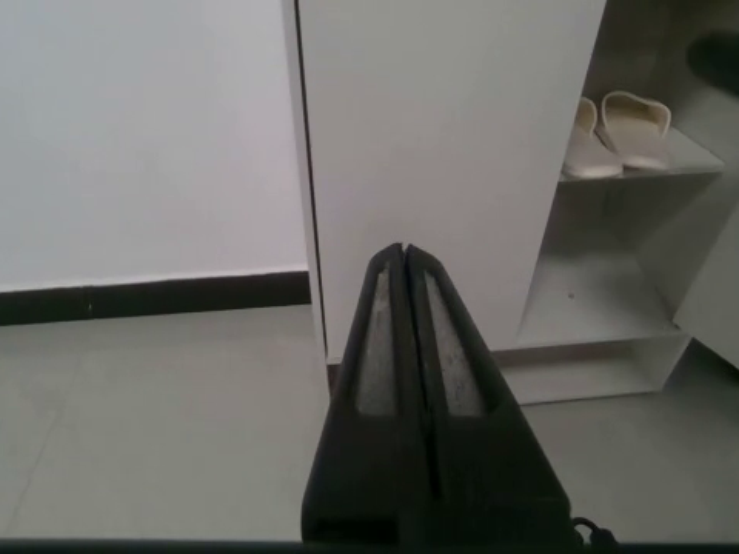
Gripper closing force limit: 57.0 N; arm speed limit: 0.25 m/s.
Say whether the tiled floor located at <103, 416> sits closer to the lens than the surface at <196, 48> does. no
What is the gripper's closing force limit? 57.0 N
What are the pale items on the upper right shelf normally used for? They are shoes, worn on the feet to cover and protect them.
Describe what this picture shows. A dark gripper with its tips together points toward a white cabinet, with pale shoes on an open shelf at the right and a light floor below.
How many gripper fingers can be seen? Two fingers
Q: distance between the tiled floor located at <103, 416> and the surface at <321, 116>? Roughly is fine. Roughly 572 mm.
